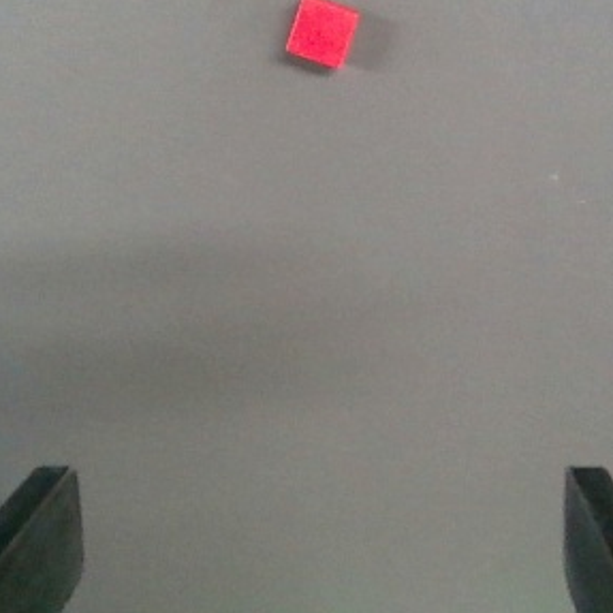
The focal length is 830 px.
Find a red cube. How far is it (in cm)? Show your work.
Position in the image: (323, 26)
Edge pixels: (293, 22), (351, 41)
Apparent size = sqrt((351 - 293)**2 + (41 - 22)**2) = 61 px
Physical size ~ 3.8 cm
Depth = focal length * physical size / apparent size = 830 * 3.8 / 61 = 51.7 cm
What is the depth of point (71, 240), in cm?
57.0
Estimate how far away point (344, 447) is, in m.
0.610
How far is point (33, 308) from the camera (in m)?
0.583
